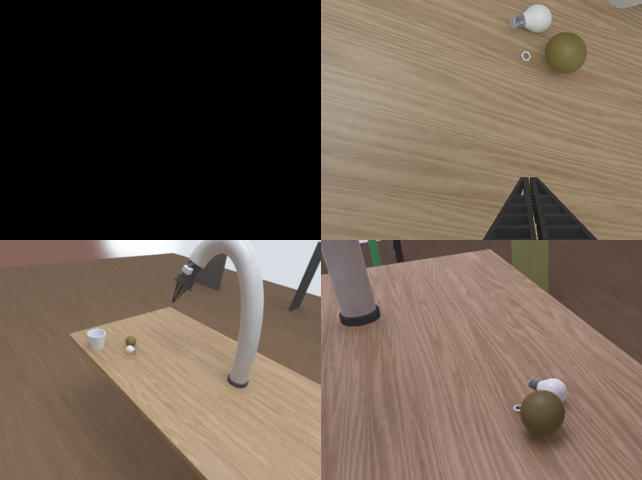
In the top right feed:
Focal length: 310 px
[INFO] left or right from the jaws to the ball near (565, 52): right
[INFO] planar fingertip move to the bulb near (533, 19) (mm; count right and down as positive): [21, -97]
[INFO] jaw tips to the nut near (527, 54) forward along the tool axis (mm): 286
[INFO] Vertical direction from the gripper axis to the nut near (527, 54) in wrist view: up
